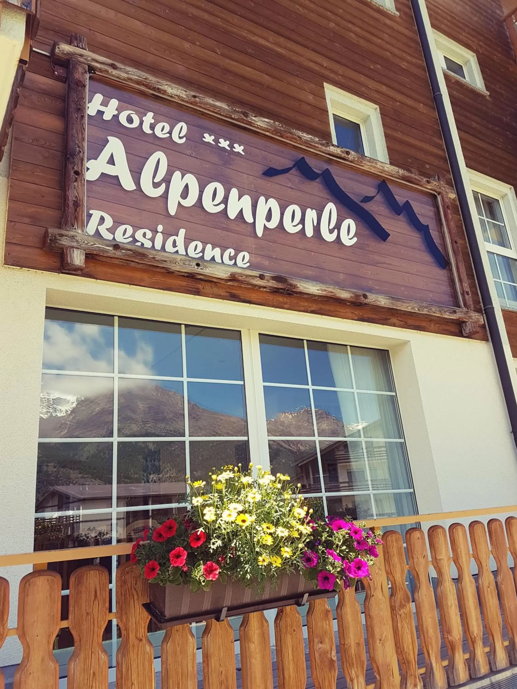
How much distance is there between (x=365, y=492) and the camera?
3.89 meters

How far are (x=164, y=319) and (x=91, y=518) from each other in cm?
133

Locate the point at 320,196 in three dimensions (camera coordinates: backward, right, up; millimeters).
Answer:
(-4257, 536, 1270)

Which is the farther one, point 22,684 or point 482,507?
point 482,507

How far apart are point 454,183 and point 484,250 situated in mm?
846

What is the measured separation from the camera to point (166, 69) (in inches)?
150

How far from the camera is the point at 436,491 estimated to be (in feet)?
13.1

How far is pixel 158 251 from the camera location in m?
3.18

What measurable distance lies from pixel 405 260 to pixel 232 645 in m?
3.64

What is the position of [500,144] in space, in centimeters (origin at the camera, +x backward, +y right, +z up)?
(-637, 311, 256)

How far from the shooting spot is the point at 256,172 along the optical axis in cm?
395

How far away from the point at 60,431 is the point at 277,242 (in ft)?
6.76

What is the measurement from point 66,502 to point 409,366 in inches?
115

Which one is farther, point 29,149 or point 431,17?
point 431,17

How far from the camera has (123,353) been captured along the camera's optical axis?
3197 mm

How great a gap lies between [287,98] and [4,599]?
4324 mm

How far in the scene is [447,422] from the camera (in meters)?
4.28

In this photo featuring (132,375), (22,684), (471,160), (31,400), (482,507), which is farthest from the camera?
(471,160)

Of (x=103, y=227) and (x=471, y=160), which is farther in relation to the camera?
(x=471, y=160)

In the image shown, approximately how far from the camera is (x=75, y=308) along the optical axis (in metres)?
3.11

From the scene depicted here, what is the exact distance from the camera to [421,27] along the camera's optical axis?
603 cm

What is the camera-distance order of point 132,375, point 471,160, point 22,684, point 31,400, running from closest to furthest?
point 22,684 < point 31,400 < point 132,375 < point 471,160

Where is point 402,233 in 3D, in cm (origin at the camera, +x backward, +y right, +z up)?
(-470, 136, 105)
